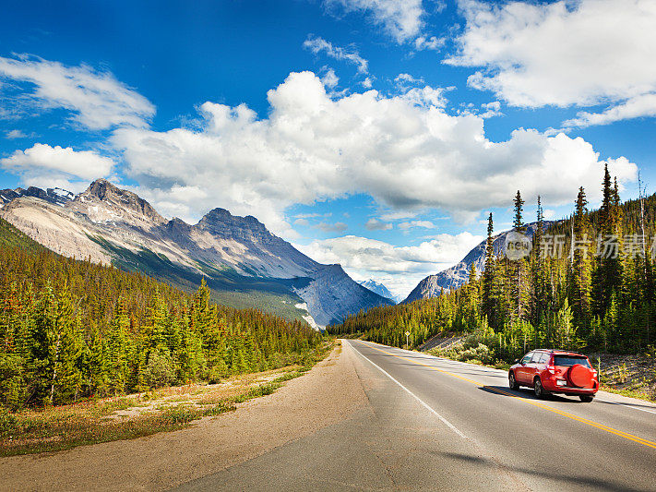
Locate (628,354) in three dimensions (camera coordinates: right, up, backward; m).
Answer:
(25.11, -9.03, -28.43)

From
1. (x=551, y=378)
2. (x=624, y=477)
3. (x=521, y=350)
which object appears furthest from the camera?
(x=521, y=350)

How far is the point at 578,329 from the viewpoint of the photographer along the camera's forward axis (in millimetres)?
43512

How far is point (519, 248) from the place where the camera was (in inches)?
2169

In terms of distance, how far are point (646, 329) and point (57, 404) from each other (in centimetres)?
4717

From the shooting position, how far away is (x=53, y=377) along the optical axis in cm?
2522

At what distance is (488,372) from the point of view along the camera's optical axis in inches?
1060

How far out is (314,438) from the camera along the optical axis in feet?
28.5

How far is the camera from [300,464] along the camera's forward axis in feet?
21.9

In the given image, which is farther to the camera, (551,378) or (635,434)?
(551,378)

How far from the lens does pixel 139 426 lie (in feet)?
35.1

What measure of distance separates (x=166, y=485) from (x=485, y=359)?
40.3 meters

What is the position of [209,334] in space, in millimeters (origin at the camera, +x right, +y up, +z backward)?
(-16002, -12093, -48485)

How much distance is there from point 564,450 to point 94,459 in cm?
984

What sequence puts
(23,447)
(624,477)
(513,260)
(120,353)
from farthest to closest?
(513,260)
(120,353)
(23,447)
(624,477)

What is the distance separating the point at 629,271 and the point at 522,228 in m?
15.3

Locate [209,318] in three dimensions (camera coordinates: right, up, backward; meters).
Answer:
(-16.59, -10.32, -50.26)

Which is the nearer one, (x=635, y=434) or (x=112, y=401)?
(x=635, y=434)

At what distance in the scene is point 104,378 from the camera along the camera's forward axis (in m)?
27.5

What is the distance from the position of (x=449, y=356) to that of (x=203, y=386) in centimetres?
3145

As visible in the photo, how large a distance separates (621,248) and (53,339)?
207 ft

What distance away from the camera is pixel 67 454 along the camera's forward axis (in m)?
7.92

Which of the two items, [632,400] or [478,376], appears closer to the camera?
[632,400]
